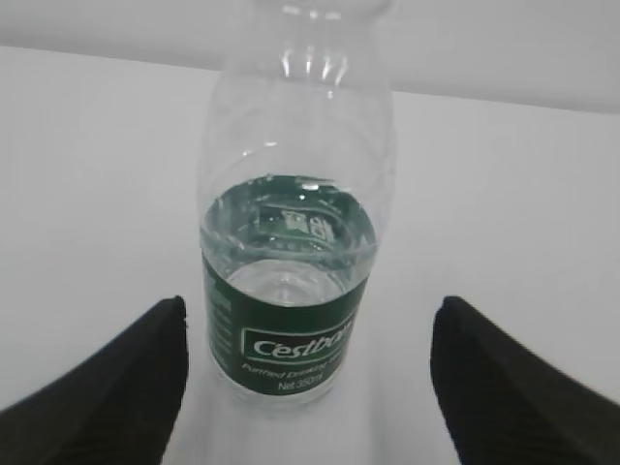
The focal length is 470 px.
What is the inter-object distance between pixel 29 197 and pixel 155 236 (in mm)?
81

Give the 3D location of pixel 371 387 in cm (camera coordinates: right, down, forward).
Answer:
(2.6, 7.6, 20.8)

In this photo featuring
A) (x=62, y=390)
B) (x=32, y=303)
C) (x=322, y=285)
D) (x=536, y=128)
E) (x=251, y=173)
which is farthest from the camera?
(x=536, y=128)

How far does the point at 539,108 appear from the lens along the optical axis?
16.13 inches

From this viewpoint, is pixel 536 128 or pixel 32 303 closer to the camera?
pixel 32 303

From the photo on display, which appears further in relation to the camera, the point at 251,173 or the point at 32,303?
the point at 251,173

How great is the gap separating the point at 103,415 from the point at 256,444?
0.13m

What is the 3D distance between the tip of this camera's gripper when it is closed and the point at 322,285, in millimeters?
22

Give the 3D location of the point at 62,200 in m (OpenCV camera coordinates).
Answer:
(-0.145, -0.009, 0.278)

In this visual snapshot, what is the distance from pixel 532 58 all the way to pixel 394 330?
0.29 m

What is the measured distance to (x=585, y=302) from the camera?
0.26 metres

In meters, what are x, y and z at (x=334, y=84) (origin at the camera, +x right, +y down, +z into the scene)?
(0.019, -0.113, 0.412)

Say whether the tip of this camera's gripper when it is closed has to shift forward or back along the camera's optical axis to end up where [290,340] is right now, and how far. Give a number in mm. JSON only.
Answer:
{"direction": "forward", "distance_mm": 29}

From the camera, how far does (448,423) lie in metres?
0.11

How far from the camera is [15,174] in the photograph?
29.0 cm

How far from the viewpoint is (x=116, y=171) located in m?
0.30

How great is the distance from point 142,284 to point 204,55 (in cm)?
25.2

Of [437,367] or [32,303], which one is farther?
[32,303]

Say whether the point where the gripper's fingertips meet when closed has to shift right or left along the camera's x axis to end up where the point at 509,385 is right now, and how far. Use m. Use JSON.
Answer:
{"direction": "right", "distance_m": 0.035}

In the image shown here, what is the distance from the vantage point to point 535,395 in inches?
3.00

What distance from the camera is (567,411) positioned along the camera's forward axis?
0.07m

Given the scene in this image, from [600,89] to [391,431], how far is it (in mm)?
364

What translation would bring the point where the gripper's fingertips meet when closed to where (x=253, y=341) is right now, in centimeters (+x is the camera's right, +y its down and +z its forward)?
(-1.8, 1.5, 3.2)

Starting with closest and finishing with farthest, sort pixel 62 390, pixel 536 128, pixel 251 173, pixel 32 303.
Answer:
pixel 62 390 < pixel 32 303 < pixel 251 173 < pixel 536 128

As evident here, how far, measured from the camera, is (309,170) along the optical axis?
31.8 cm

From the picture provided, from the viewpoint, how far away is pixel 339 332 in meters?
0.16

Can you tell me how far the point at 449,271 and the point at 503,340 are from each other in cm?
17.2
